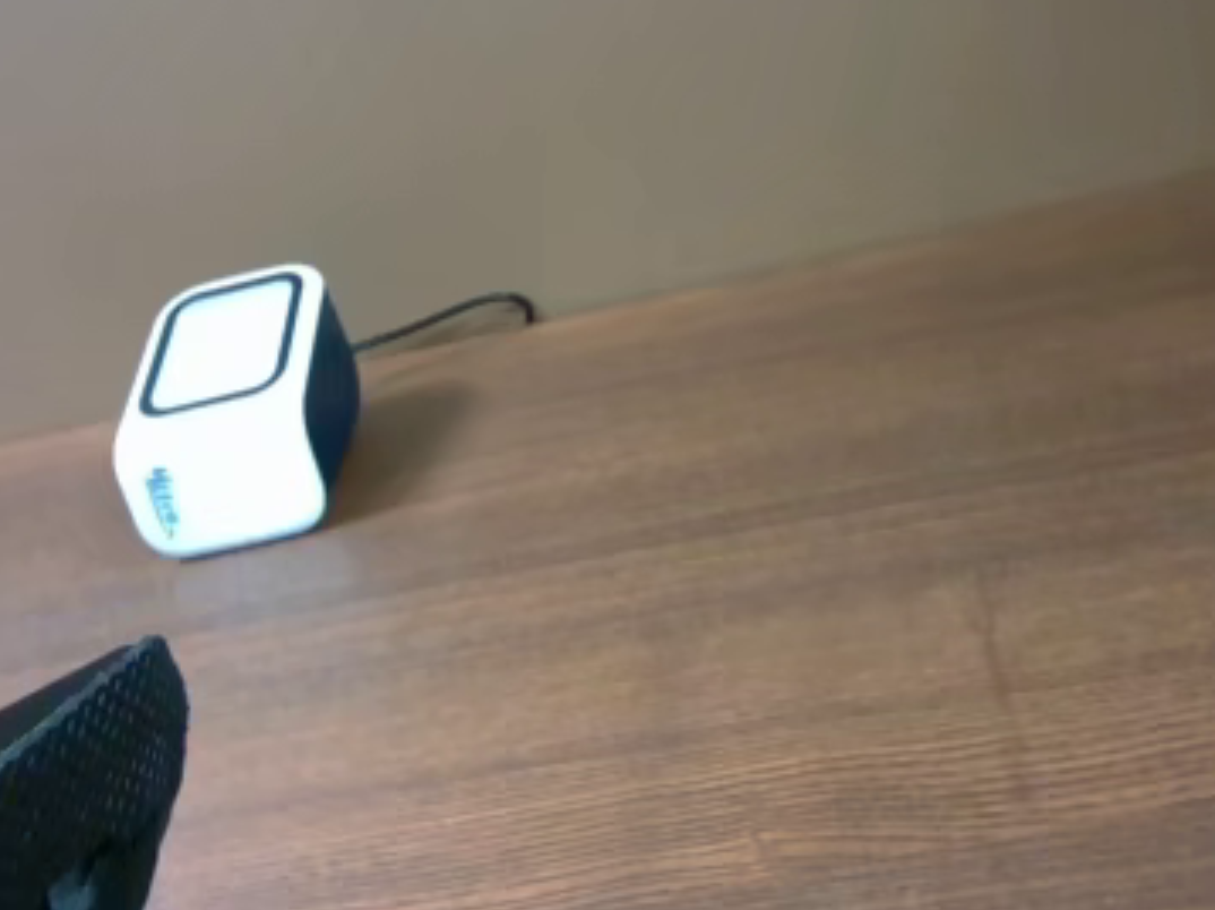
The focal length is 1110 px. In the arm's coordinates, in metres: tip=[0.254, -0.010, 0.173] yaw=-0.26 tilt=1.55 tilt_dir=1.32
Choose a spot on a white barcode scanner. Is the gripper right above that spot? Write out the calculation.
White barcode scanner: pixel (242, 402)
Where the gripper would land: below the image
Error right in the image ≈ -0.246 m
Error up in the image ≈ 0.343 m
Image right, in the arm's axes = (cos(yaw), sin(yaw)) = (cos(-0.26), sin(-0.26)) = (0.966, -0.257)
Image up, in the arm's axes = (-sin(yaw), cos(yaw)) = (0.257, 0.966)
Move = error right × image right + error up × image up = -0.246 × (0.966, -0.257) + 0.343 × (0.257, 0.966) = (-0.149, 0.395) m
Target = tip + move = (0.254, -0.010) + (-0.149, 0.395) = (0.105, 0.385) m
Distance to move = √((-0.149)² + 0.395²) = 0.422 m
Lined up (within 0.02 m)? 0.422 ≥ 0.02, so no
